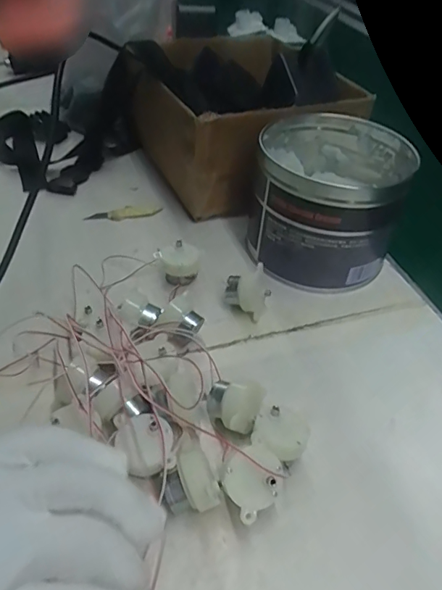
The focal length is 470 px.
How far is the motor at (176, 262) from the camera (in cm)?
39.0
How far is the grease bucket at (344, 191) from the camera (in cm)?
41.3
